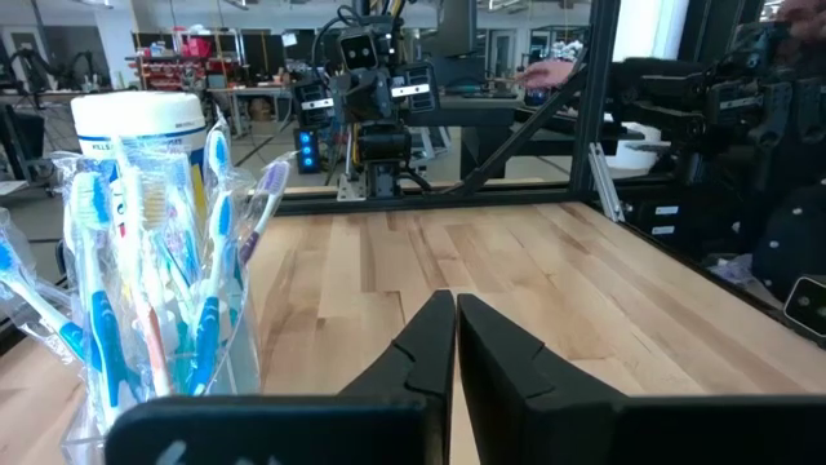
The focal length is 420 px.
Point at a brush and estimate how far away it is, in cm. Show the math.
Location: (274, 182)
Edge pixels: (251, 257), (280, 162)
Apparent size = √((280 - 251)² + (257 - 162)²) = 99 px
Actual size ≈ 8.4 cm
Distance from the camera = focal length × actual size / apparent size = 420 × 8.4 / 99 = 35.6 cm
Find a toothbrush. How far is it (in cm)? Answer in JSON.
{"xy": [90, 194], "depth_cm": 21.9}
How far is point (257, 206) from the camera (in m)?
0.350
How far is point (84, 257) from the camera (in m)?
0.217
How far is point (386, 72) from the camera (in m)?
0.567
